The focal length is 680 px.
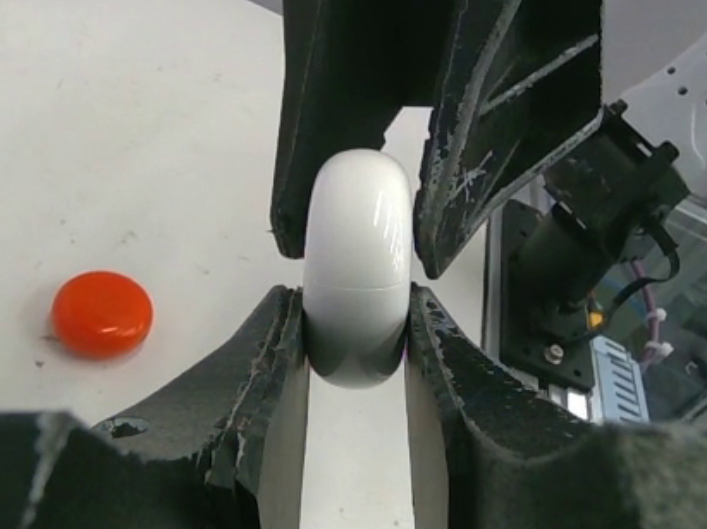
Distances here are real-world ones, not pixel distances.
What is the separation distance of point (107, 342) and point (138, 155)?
17.3cm

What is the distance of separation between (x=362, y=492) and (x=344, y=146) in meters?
0.231

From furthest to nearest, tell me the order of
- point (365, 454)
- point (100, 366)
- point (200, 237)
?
point (200, 237), point (365, 454), point (100, 366)

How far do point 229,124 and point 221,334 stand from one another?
0.212 metres

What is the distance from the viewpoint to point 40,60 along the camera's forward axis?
0.495 metres

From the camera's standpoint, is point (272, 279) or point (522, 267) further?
point (522, 267)

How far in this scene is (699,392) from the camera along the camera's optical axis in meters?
0.526

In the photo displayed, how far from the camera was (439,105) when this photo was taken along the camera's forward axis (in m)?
0.137

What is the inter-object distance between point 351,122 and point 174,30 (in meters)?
0.497

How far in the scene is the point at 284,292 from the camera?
13.7 centimetres

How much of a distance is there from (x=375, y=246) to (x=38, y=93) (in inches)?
17.00

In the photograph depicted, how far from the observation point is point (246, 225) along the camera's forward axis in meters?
0.455

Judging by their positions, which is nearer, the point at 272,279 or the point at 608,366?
the point at 272,279

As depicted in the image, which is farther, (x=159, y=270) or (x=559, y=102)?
(x=159, y=270)

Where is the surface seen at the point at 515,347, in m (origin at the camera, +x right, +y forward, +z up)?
(0.111, 0.467, -0.057)

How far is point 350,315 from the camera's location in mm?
121

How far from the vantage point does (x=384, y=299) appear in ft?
0.397

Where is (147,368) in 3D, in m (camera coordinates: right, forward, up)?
(-0.106, 0.349, -0.053)

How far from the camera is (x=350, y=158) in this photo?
0.125 m

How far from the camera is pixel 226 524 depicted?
63 mm

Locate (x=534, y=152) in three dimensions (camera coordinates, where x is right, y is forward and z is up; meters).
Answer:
(0.046, 0.169, 0.029)

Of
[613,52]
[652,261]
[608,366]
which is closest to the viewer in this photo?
[608,366]

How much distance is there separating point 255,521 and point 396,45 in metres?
0.147
